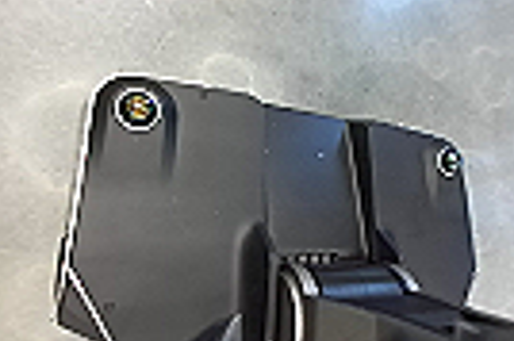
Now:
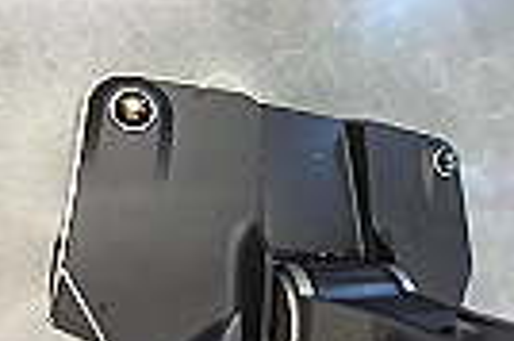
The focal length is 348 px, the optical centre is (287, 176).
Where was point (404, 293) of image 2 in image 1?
[408, 292]
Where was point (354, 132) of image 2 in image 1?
[358, 132]
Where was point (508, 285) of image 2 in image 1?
[510, 283]
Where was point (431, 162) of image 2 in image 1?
[435, 162]
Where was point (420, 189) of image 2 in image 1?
[423, 189]
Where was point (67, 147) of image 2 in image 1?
[71, 146]
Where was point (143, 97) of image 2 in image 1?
[147, 97]
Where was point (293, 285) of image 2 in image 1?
[297, 285]
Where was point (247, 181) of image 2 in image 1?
[251, 182]
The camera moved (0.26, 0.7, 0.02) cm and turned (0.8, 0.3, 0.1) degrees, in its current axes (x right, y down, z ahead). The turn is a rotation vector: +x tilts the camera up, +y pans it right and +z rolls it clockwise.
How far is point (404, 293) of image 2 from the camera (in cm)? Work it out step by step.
Match in image 1: (408, 292)
Lens distortion: small
Without the rotation = (408, 292) rotated by (-0.8, -0.3, -0.1) degrees = (407, 297)
Parallax in y = 297 − 293 = 4 px, too small to triangulate
Estimated depth ≈ 44.1 cm
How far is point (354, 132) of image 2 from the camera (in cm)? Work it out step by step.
Match in image 1: (358, 132)
Lens distortion: small
Without the rotation = (358, 132) rotated by (-0.8, -0.3, -0.1) degrees = (356, 137)
Parallax in y = 137 − 132 = 5 px, too small to triangulate
Estimated depth ≈ 62.5 cm
